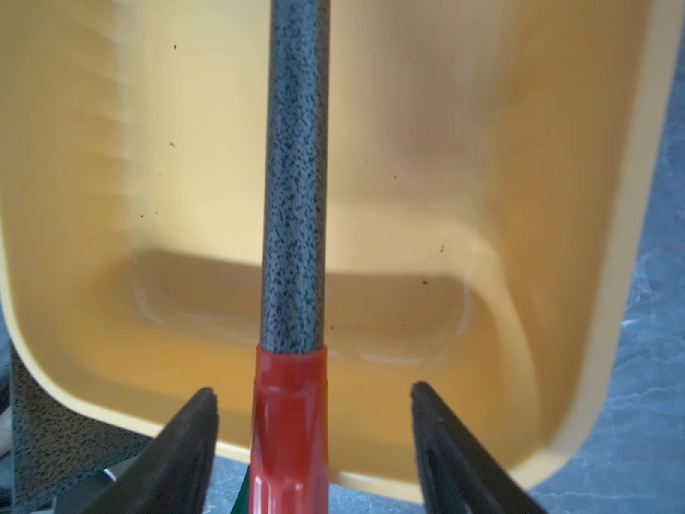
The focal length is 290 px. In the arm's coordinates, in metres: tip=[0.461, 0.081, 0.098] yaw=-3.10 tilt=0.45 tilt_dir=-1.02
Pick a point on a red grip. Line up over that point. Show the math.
Red grip: pixel (290, 457)
Spot straight below the gripper: (312, 412)
Offset right in the image ~ -0.001 m
Offset up in the image ~ 0.000 m
Image right, in the arm's axes = (cos(yaw), sin(yaw)) = (cos(-3.10), sin(-3.10)) = (-0.999, -0.042)
Image up, in the arm's axes = (-sin(yaw), cos(yaw)) = (0.042, -0.999)
Move = offset right * image right + offset up * image up = -0.001 * (-0.999, -0.042) + 0.000 * (0.042, -0.999) = (0.001, 0.000) m
New position = tip + move = (0.461, 0.081) + (0.001, 0.000) = (0.462, 0.081) m
Length of the move = sqrt(0.001**2 + 0.000**2) = 0.001 m
Lined up to begin with (within 0.02 m)? 0.001 < 0.02, so yes
